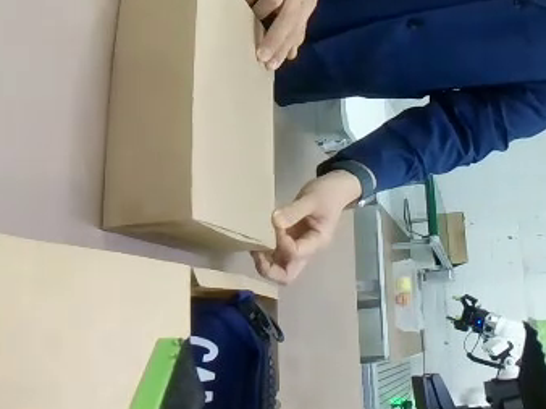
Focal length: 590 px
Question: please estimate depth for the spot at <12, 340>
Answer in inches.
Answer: 11.4 in.

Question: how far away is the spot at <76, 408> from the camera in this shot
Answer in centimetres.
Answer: 31.8 cm.

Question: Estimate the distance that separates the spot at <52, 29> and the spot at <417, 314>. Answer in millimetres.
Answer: 2404 mm.

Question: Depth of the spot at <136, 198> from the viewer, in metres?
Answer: 0.451 m.

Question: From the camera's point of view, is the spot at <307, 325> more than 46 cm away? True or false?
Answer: True.

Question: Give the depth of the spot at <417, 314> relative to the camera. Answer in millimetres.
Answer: 2585 mm.

